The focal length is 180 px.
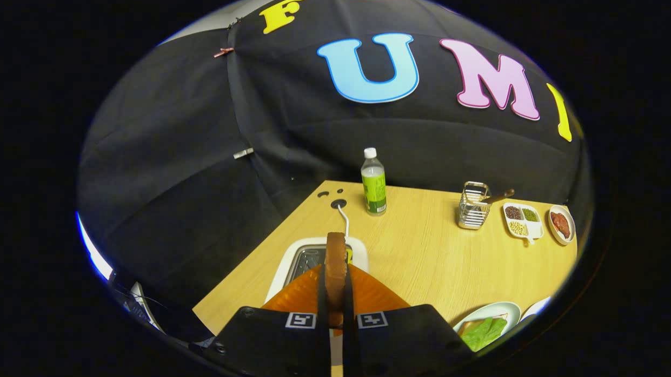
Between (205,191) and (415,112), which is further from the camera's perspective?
(205,191)

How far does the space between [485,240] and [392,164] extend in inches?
16.45

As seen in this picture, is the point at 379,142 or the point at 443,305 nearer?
the point at 443,305

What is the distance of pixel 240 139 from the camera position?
717 millimetres

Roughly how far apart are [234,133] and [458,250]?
95.5 cm

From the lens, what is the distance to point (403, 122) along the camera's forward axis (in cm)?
49.4

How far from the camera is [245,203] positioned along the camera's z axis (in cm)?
76.9

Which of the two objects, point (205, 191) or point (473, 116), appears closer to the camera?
point (473, 116)

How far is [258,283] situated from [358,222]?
0.326 m

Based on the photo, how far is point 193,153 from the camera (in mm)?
548

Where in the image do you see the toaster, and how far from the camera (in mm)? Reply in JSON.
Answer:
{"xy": [289, 265], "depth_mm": 215}

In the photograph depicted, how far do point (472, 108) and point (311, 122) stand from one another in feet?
1.871

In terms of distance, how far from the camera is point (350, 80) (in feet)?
1.550

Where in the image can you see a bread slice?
[336, 265]

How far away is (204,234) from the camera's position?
1.973 feet

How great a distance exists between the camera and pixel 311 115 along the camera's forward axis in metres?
0.610

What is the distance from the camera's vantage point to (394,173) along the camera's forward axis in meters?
0.614

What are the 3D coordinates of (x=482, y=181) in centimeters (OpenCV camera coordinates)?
(51.5, -3.6, 46.4)

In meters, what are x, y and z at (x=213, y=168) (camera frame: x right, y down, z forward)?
(-0.525, -0.107, 0.633)
